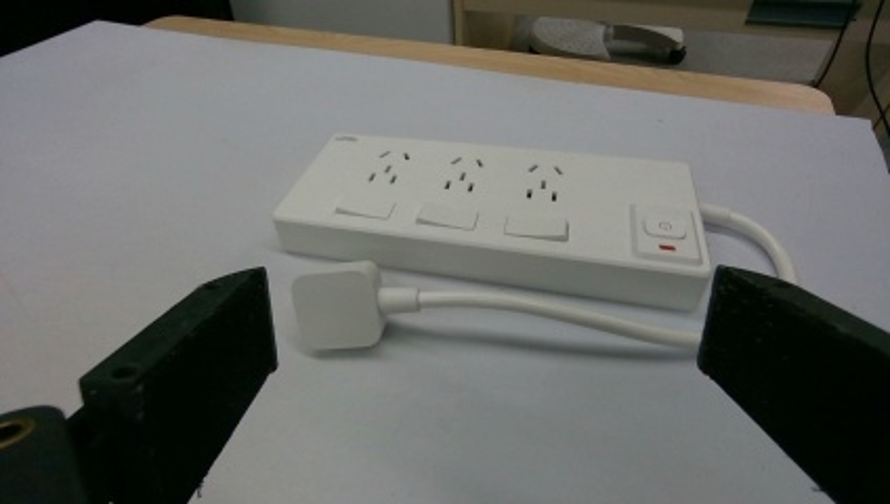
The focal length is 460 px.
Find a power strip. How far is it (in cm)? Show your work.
Position in the image: (494, 215)
Edges: (288, 193), (703, 239)
Size in the image = sqrt((703 - 288)**2 + (239 - 193)**2) = 418 px
Actual size ~ 20.9 cm
Depth = focal length * actual size / size in the image = 460 * 20.9 / 418 = 23.0 cm
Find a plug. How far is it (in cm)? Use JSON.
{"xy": [334, 305], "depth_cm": 19.0}
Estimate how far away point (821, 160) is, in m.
0.284
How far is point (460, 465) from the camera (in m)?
0.166
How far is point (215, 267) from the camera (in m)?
0.245
